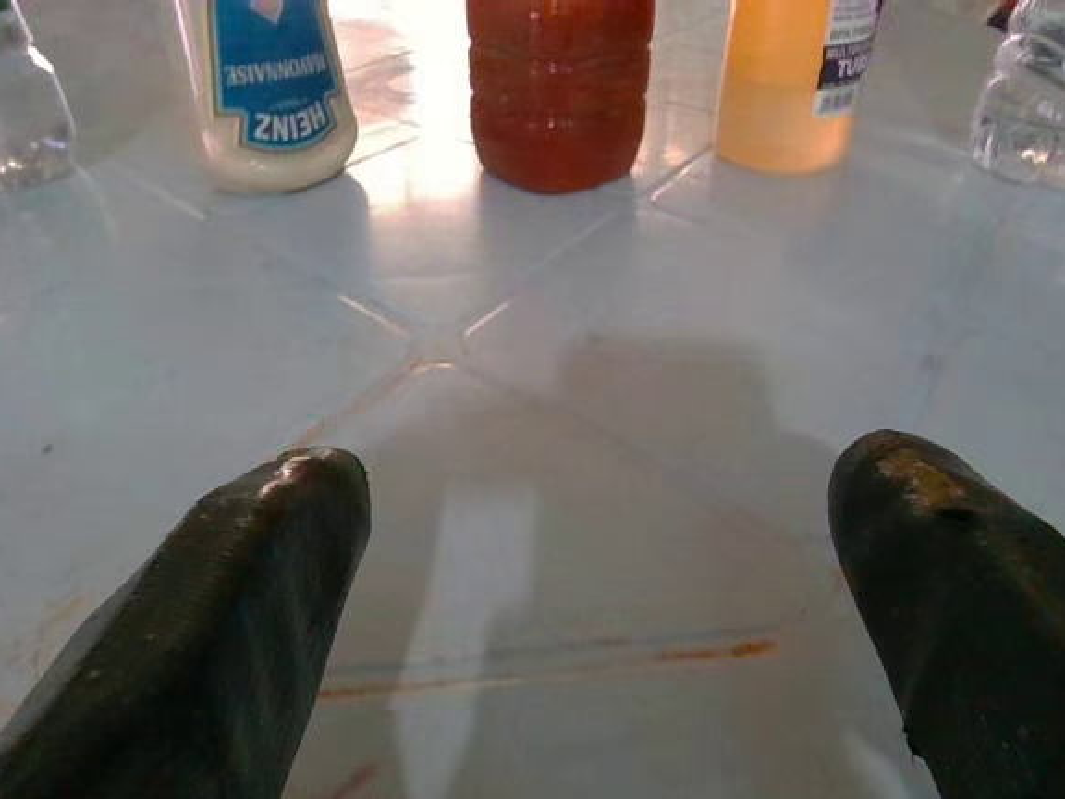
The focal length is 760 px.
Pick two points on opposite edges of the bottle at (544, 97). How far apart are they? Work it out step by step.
True span: about 5.9 cm
Opposite edges: (472, 97), (644, 97)
Apparent span = 644 - 472 = 172 px
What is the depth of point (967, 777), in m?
0.072
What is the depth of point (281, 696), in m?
0.075
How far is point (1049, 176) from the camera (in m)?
0.264
